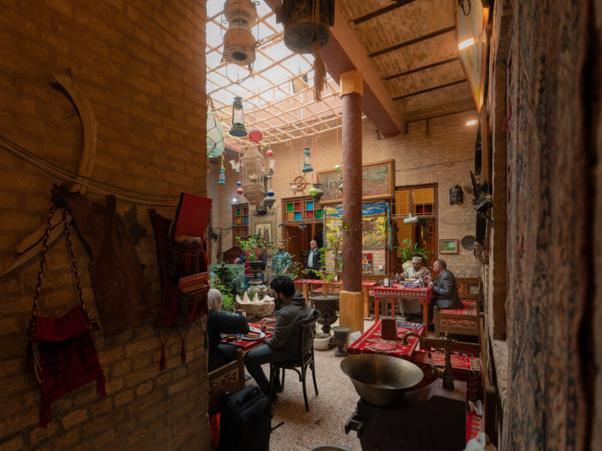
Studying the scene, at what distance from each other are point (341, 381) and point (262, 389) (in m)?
1.12

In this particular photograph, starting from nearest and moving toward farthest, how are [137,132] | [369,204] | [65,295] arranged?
[65,295] → [137,132] → [369,204]

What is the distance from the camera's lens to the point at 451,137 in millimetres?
7825

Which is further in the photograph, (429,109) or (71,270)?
(429,109)

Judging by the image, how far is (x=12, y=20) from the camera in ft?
4.98

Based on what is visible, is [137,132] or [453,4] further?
[453,4]

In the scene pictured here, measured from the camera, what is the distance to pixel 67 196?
1.71m

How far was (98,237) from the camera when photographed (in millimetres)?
1853

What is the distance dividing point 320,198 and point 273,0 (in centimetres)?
557

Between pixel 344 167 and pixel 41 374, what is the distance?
490 centimetres

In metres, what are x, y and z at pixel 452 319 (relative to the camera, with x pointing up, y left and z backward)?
(-1.48, -2.40, -4.88)

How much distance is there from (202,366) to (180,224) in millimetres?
1253

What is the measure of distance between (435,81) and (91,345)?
7.84 m

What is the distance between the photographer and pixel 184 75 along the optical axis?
2491mm

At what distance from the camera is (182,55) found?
247cm

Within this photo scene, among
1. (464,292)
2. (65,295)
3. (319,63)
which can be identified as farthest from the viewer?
(464,292)

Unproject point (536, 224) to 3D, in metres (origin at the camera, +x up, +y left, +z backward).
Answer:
(0.00, -0.45, -0.59)

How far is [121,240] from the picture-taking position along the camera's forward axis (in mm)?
1993

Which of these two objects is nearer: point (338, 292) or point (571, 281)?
point (571, 281)

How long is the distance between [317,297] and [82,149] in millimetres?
4670

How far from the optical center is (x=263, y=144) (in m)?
10.4

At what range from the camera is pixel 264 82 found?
7.51 m

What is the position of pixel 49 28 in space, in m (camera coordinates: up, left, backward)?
(1.11, 1.41, -1.67)
